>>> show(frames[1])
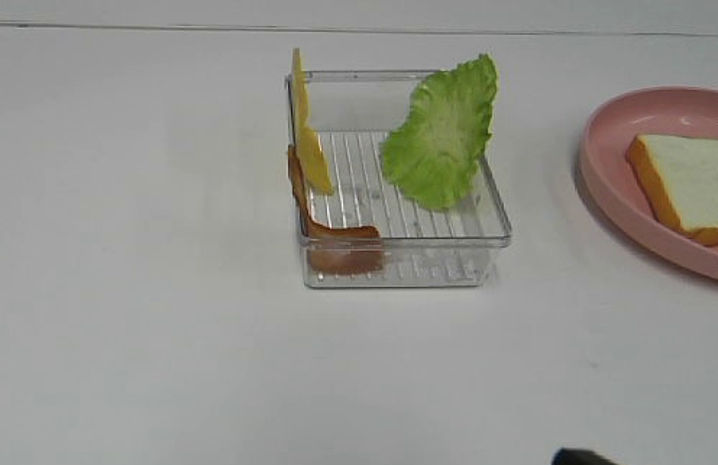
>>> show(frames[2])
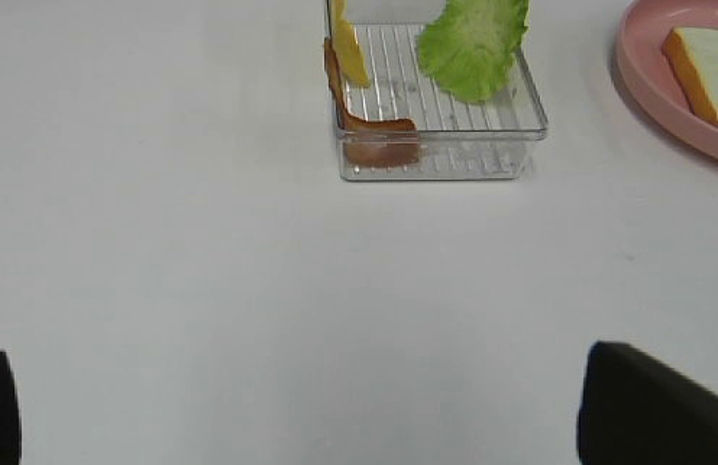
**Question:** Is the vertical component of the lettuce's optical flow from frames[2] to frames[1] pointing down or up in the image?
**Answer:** Down.

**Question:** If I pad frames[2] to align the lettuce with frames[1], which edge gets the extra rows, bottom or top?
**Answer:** Top.

